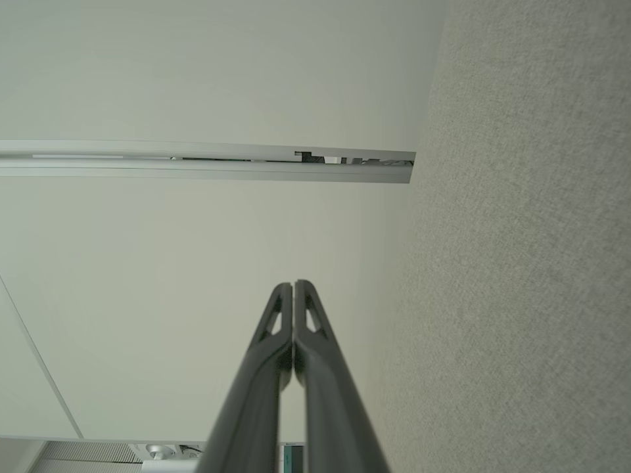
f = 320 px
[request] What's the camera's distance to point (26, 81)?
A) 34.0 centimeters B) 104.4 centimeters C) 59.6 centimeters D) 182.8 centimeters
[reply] C) 59.6 centimeters
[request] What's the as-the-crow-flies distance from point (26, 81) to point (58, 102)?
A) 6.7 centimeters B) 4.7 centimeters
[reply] A) 6.7 centimeters
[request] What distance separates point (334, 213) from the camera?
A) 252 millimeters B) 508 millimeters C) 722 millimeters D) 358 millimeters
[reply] C) 722 millimeters
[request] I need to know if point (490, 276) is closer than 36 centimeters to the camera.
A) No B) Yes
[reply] B) Yes
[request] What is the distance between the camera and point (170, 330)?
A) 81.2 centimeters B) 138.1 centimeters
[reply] A) 81.2 centimeters
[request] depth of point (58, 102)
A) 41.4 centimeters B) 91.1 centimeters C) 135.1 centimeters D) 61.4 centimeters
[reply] D) 61.4 centimeters
